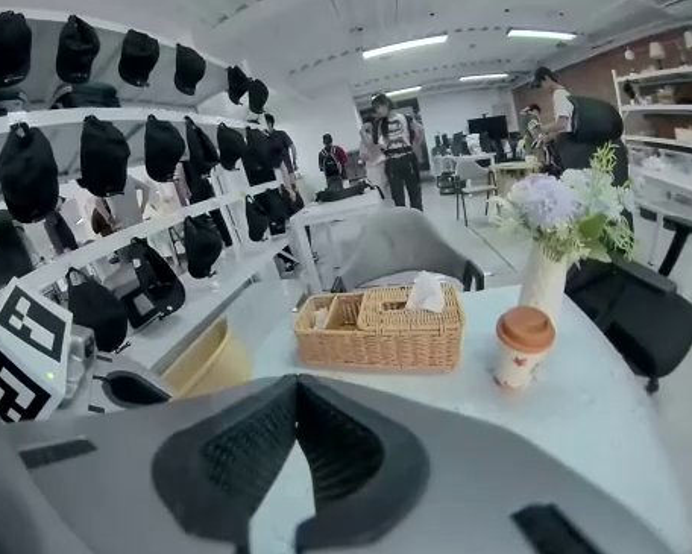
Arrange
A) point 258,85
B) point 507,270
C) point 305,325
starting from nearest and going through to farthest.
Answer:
point 305,325 < point 258,85 < point 507,270

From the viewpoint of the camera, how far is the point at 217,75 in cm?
101.3

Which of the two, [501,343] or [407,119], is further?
[407,119]

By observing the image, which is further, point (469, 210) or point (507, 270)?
point (469, 210)

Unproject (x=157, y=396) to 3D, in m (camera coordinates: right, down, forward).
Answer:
(-0.176, 0.121, 0.162)

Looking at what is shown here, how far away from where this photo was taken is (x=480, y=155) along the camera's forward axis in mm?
3794

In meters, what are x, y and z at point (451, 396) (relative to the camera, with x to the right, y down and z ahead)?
(0.176, 0.193, 0.348)

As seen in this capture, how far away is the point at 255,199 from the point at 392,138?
1718 millimetres

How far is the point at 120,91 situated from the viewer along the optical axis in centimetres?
67.2

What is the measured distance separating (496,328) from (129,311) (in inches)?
43.25

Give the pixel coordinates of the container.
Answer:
[207,363]

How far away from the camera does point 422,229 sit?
931mm

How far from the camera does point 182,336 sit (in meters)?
0.658

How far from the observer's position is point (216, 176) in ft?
5.420

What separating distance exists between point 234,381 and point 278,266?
241.3 centimetres

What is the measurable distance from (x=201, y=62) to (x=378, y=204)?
1.279 m

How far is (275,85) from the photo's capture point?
2993mm

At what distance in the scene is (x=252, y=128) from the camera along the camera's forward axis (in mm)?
1220
